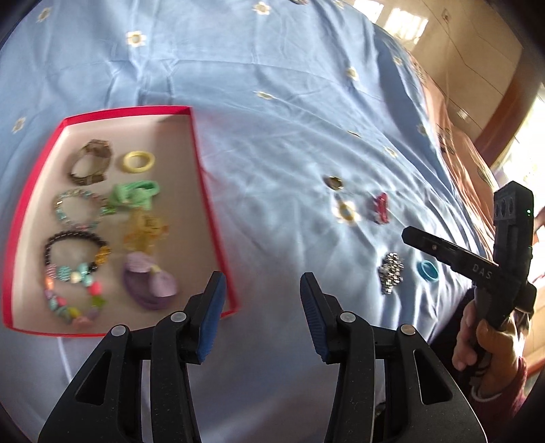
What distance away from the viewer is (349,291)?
0.597ft

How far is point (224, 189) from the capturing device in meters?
0.23

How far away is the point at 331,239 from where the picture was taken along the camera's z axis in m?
0.22

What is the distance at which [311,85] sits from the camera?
1.468ft

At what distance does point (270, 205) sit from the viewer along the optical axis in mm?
228

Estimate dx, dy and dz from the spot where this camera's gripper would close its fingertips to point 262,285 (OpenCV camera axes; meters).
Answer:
(0.000, 0.017, 0.042)

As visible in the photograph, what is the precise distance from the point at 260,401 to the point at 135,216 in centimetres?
17.3

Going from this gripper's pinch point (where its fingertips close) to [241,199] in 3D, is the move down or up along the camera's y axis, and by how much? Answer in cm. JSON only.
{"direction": "up", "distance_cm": 6.1}

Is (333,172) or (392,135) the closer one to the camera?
(333,172)

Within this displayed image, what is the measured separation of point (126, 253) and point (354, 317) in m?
0.17

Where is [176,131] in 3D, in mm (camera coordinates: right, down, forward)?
(-120, -131, 257)

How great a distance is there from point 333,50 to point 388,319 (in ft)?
2.18

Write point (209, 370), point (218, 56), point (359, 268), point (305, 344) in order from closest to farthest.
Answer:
point (209, 370)
point (305, 344)
point (359, 268)
point (218, 56)

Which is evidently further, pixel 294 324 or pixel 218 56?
pixel 218 56

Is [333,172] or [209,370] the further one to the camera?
[333,172]

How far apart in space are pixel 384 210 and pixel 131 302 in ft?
1.07

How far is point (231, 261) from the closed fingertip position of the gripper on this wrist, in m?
0.06

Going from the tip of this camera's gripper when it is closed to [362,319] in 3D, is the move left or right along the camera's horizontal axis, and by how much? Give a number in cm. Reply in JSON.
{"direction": "right", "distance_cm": 4.1}

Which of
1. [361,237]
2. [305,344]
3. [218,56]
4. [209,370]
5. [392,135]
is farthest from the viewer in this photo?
[392,135]

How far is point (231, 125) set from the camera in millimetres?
300

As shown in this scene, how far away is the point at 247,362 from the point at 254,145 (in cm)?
26.8

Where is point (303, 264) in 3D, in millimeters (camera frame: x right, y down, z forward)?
(38, 38, 191)

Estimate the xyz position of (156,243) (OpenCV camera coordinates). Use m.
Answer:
(-0.091, 0.016, 0.165)

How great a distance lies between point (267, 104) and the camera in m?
0.36

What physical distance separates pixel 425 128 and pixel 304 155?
590mm

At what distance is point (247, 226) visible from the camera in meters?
0.20

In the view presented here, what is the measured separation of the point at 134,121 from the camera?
23.7 centimetres
